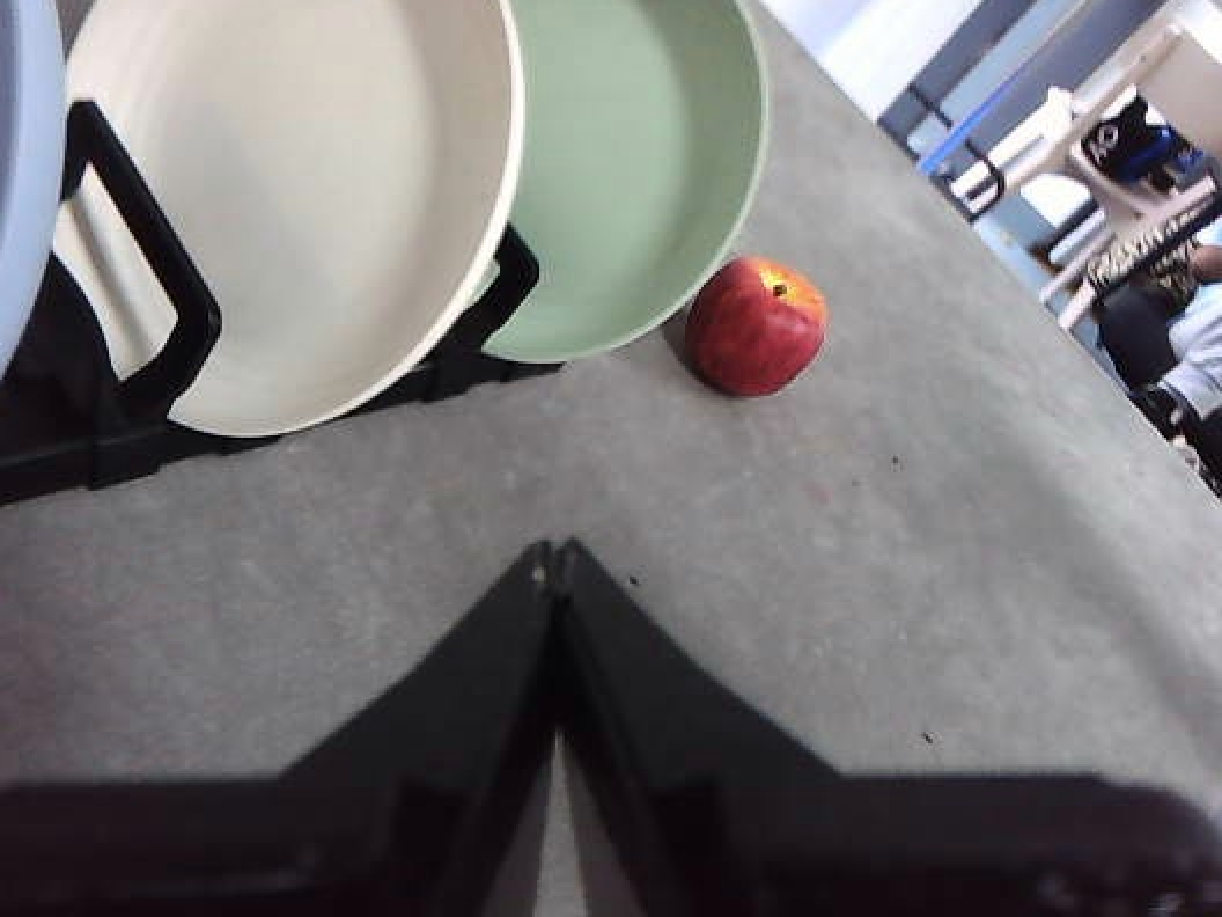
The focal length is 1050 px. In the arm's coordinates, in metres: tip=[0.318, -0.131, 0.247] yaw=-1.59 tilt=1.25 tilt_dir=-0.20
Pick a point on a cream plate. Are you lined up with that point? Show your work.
Cream plate: pixel (295, 133)
Spot straight below the gripper: below the picture
Gap right in the picture ≈ -0.044 m
Gap up in the picture ≈ 0.274 m
Picture right, in the arm's axes = (cos(yaw), sin(yaw)) = (cos(-1.59), sin(-1.59)) = (-0.019, -1.000)
Picture up, in the arm's axes = (-sin(yaw), cos(yaw)) = (1.000, -0.019)
Move = gap right × picture right + gap up × picture up = -0.044 × (-0.019, -1.000) + 0.274 × (1.000, -0.019) = (0.275, 0.039) m
Goal = tip + move = (0.318, -0.131) + (0.275, 0.039) = (0.593, -0.092) m
Length of the move = √(0.275² + 0.039²) = 0.278 m
Lined up (within 0.02 m)? 0.278 ≥ 0.02, so no
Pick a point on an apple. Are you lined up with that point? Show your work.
Apple: pixel (755, 323)
Spot straight below the gripper: below the picture
Gap right in the picture ≈ 0.208 m
Gap up in the picture ≈ 0.357 m
Picture right, in the arm's axes = (cos(yaw), sin(yaw)) = (cos(-1.59), sin(-1.59)) = (-0.019, -1.000)
Picture up, in the arm's axes = (-sin(yaw), cos(yaw)) = (1.000, -0.019)
Move = gap right × picture right + gap up × picture up = 0.208 × (-0.019, -1.000) + 0.357 × (1.000, -0.019) = (0.353, -0.215) m
Goal = tip + move = (0.318, -0.131) + (0.353, -0.215) = (0.671, -0.346) m
Length of the move = √(0.353² + (-0.215)²) = 0.413 m
Lined up (within 0.02 m)? 0.413 ≥ 0.02, so no
